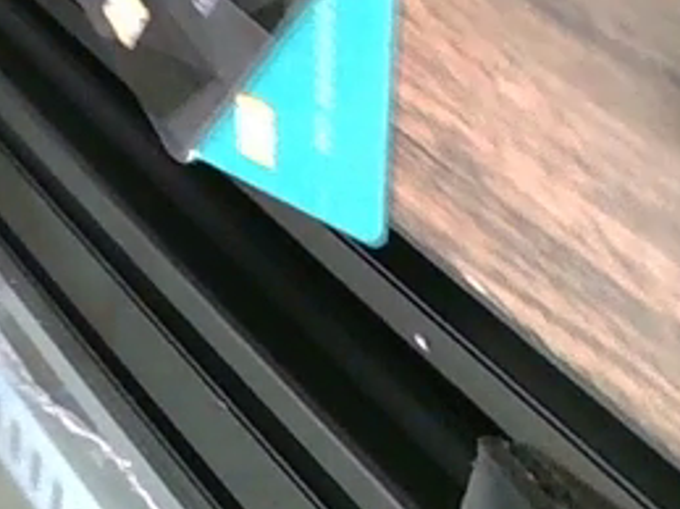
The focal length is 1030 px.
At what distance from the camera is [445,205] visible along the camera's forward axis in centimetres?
14.3

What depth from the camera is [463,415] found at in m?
0.18

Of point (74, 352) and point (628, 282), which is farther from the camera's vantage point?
point (74, 352)

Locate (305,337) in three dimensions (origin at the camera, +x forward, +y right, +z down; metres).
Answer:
(0.189, -0.007, 0.015)

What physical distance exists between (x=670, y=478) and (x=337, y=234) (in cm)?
6.6

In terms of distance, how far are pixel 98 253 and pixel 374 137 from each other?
0.305 feet

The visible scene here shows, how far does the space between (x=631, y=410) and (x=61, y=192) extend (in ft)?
0.44

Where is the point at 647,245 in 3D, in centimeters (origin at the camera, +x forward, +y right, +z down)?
(12.3, 3.4, -0.1)

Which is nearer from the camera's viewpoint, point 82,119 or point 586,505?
point 586,505

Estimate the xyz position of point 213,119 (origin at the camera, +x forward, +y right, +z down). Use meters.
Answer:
(0.170, -0.021, -0.023)

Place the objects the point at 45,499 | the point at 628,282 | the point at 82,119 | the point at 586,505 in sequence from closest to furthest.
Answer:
1. the point at 586,505
2. the point at 628,282
3. the point at 82,119
4. the point at 45,499

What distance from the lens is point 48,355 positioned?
0.830 feet

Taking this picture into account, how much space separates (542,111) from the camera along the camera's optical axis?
0.414 feet

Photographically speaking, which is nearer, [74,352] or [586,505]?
[586,505]

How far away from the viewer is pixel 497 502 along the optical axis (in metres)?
0.10

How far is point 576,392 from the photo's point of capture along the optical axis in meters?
0.16

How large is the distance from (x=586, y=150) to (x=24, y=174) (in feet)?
0.48

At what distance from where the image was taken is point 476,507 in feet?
0.35

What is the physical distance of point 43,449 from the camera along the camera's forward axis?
0.27 meters

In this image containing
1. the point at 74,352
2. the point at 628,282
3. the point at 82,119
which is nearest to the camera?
the point at 628,282

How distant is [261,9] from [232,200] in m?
0.06

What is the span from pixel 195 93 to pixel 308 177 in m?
0.03

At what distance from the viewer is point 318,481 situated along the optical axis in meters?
0.19
